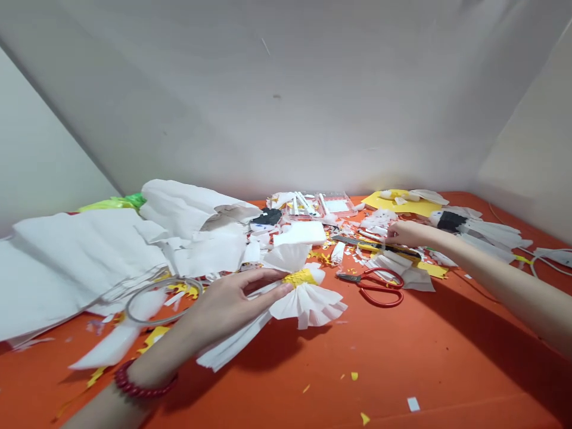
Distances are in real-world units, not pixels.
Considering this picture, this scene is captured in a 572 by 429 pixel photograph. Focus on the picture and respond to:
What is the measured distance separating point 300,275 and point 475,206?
58.5 cm

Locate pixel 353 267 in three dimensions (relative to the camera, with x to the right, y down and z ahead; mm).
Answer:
(127, 133, 336)

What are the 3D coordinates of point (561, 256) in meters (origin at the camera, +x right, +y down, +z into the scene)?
(0.521, 0.110, 0.240)

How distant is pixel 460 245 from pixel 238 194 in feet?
1.88

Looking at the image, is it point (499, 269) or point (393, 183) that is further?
point (393, 183)

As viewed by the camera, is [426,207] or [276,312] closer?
[276,312]

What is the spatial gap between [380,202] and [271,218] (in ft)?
1.06

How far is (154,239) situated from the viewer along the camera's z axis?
40.4cm

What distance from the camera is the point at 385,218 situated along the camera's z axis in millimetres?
440

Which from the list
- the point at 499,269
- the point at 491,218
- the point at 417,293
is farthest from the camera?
the point at 491,218

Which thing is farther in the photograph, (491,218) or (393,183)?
(393,183)

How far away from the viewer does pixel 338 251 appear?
1.185 feet

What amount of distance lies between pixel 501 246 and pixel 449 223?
0.374 feet

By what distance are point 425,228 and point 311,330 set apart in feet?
0.85

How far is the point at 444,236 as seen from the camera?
0.23 meters

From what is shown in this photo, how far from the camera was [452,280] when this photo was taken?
0.27 m

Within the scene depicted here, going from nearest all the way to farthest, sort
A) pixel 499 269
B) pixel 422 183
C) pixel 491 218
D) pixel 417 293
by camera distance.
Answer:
1. pixel 499 269
2. pixel 417 293
3. pixel 491 218
4. pixel 422 183

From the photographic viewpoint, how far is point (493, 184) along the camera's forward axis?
16.24 inches

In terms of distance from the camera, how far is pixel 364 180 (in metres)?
0.60

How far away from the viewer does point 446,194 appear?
0.50 metres

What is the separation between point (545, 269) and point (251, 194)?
2.356 feet

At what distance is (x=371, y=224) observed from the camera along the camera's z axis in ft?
1.41

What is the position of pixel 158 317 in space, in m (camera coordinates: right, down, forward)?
(-0.176, 0.197, 0.326)
